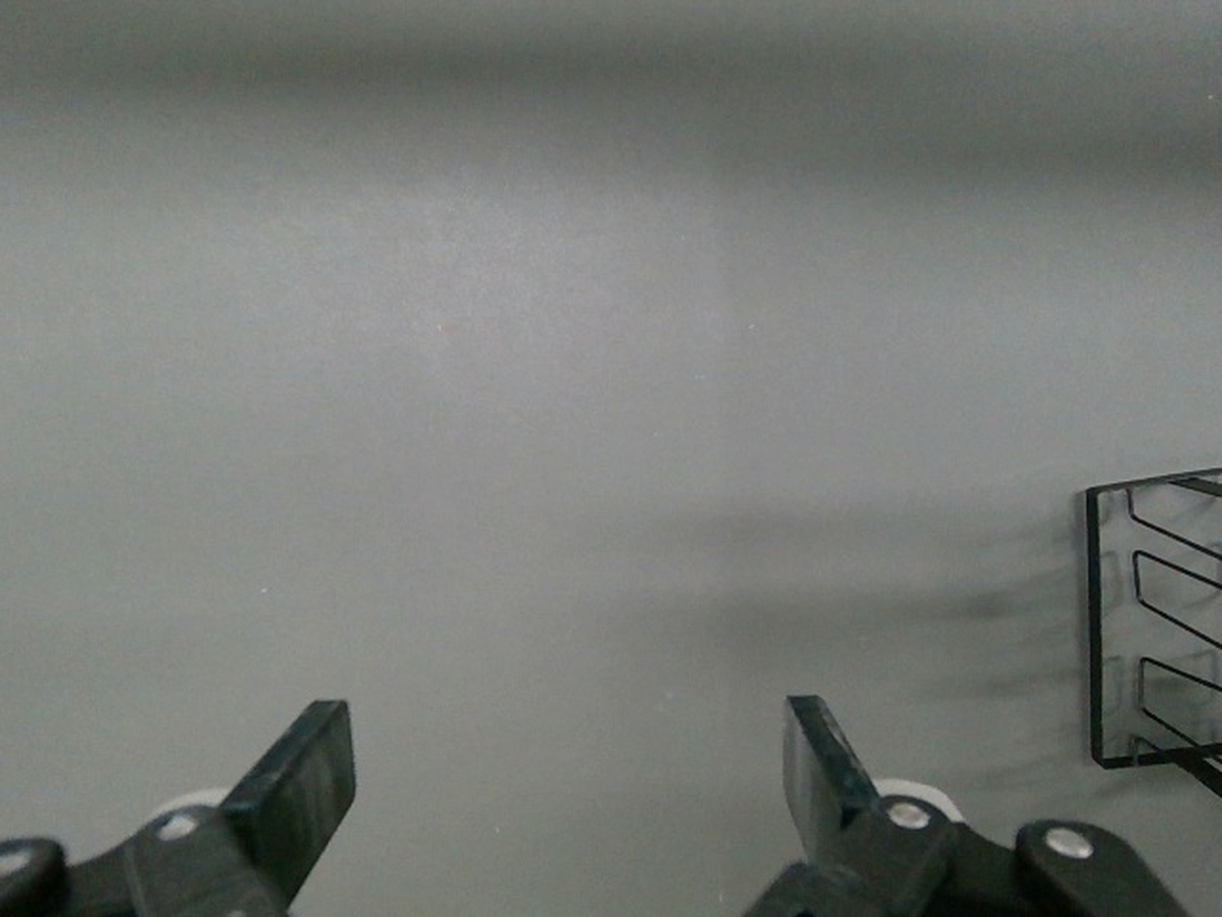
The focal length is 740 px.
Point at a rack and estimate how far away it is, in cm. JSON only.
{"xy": [1152, 526], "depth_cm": 56.2}
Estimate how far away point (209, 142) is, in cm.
52.9
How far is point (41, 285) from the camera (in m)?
0.54
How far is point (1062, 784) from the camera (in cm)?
59.5
